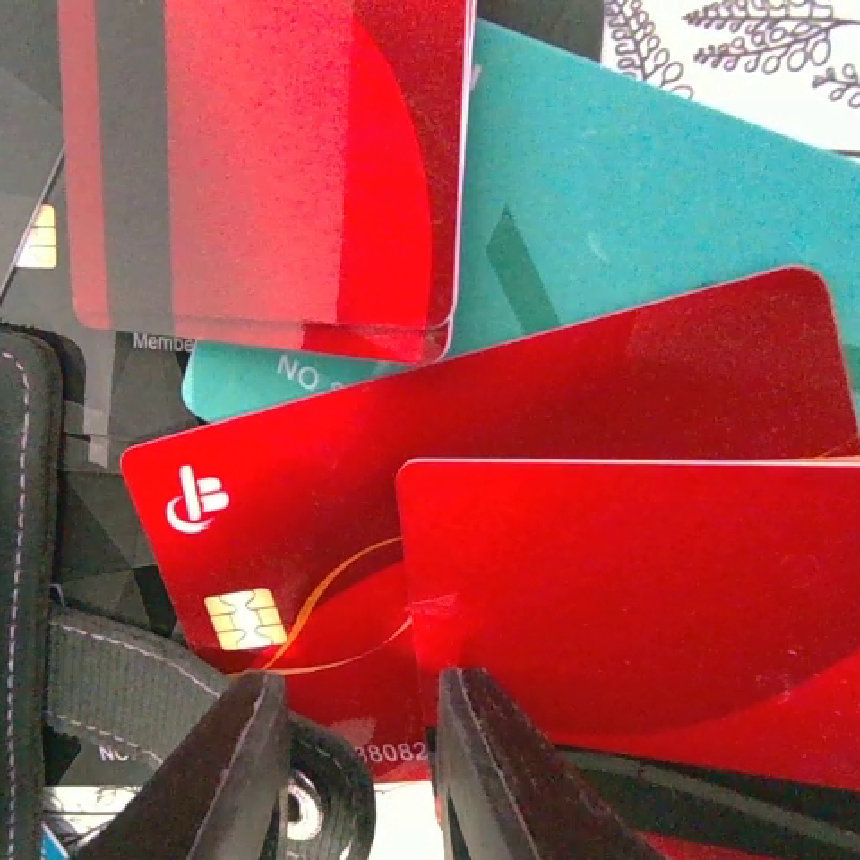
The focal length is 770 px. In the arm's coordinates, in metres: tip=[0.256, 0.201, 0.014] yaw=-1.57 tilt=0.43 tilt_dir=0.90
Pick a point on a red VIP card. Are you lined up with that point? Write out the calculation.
Red VIP card: at (267, 111)
Going straight down, the gripper lands at: (384, 695)
Offset right in the picture: about -0.012 m
Offset up in the picture: about 0.071 m
Picture right, in the arm's axes = (cos(yaw), sin(yaw)) = (cos(-1.57), sin(-1.57)) = (0.001, -1.000)
Picture up, in the arm's axes = (-sin(yaw), cos(yaw)) = (1.000, 0.001)
Move = offset right * picture right + offset up * picture up = -0.012 * (0.001, -1.000) + 0.071 * (1.000, 0.001) = (0.071, 0.012) m
New position = tip + move = (0.256, 0.201) + (0.071, 0.012) = (0.327, 0.213) m
Length of the move = sqrt(0.071^2 + 0.012^2) = 0.072 m
Lined up (within 0.02 m)? 0.072 >= 0.02, so no
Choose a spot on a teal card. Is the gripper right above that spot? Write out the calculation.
Teal card: at (642, 197)
Going straight down, the gripper lands at: (384, 695)
Offset right in the picture: about 0.029 m
Offset up in the picture: about 0.060 m
Picture right, in the arm's axes = (cos(yaw), sin(yaw)) = (cos(-1.57), sin(-1.57)) = (0.001, -1.000)
Picture up, in the arm's axes = (-sin(yaw), cos(yaw)) = (1.000, 0.001)
Move = offset right * picture right + offset up * picture up = 0.029 * (0.001, -1.000) + 0.060 * (1.000, 0.001) = (0.060, -0.029) m
New position = tip + move = (0.256, 0.201) + (0.060, -0.029) = (0.316, 0.172) m
Length of the move = sqrt(0.060^2 + (-0.029)^2) = 0.067 m
Lined up (within 0.02 m)? 0.067 >= 0.02, so no
